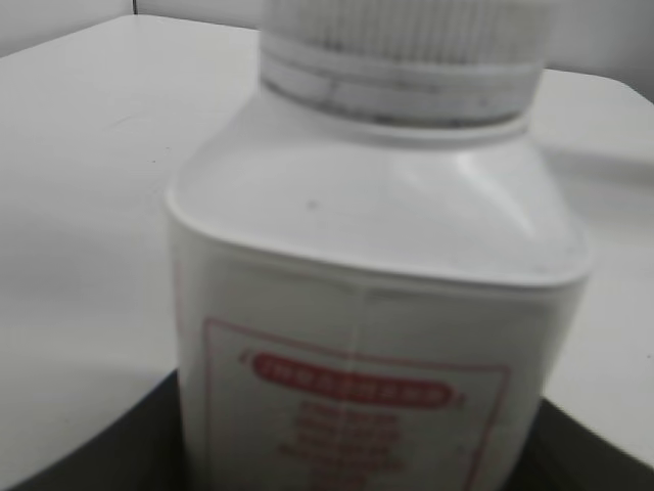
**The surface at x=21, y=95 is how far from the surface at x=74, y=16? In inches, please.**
approximately 8.6in

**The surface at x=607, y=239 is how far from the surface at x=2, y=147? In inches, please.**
approximately 13.0in

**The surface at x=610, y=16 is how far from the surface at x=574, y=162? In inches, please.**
approximately 11.9in

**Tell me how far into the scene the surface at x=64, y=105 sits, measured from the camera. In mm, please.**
approximately 340mm

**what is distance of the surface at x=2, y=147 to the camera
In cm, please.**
approximately 28.0cm

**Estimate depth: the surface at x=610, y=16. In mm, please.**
approximately 553mm

